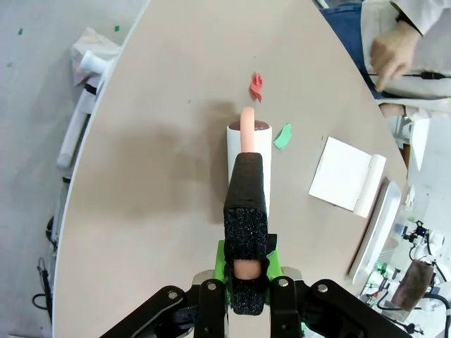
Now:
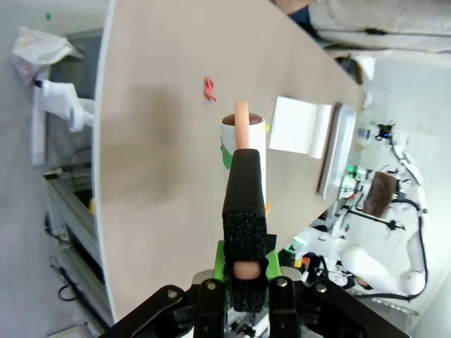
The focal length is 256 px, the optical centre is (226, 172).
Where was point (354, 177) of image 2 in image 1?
[382, 273]
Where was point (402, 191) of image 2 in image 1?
[436, 285]
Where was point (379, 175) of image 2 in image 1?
[416, 263]
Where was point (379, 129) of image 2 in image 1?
[417, 226]
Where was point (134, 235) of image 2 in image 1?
[109, 225]
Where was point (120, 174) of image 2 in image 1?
[118, 132]
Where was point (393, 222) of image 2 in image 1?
[412, 325]
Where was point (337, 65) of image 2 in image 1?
[391, 135]
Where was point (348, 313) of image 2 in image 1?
on the gripper
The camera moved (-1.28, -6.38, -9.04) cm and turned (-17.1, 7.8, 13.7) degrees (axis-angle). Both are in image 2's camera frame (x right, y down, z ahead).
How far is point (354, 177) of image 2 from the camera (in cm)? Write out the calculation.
Match in image 1: (382, 273)
Lens distortion: too large to triangulate
Depth by eye ~ 229.9 cm
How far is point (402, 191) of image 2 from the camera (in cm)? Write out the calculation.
Match in image 1: (436, 285)
Lens distortion: too large to triangulate
Depth by eye ~ 93.4 cm
